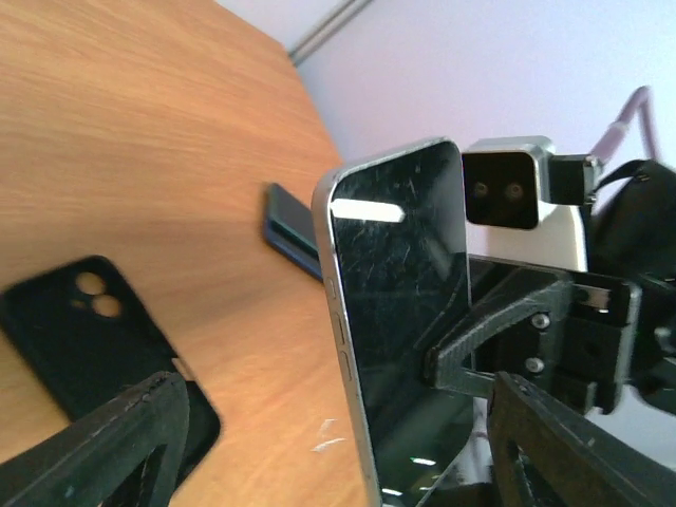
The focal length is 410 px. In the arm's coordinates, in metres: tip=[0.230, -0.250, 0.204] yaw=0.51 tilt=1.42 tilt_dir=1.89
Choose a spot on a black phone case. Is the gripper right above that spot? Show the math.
Black phone case: at (95, 354)
Spot straight below the gripper: below the image
Offset right in the image ~ 0.001 m
Offset up in the image ~ 0.097 m
Image right, in the arm's axes = (cos(yaw), sin(yaw)) = (cos(0.51), sin(0.51)) = (0.873, 0.488)
Image up, in the arm's axes = (-sin(yaw), cos(yaw)) = (-0.488, 0.873)
Move = offset right * image right + offset up * image up = 0.001 * (0.873, 0.488) + 0.097 * (-0.488, 0.873) = (-0.046, 0.085) m
Goal = tip + move = (0.230, -0.250) + (-0.046, 0.085) = (0.184, -0.165) m
Length of the move = sqrt((-0.046)**2 + 0.085**2) = 0.097 m
Lined up (within 0.02 m)? 0.097 >= 0.02, so no
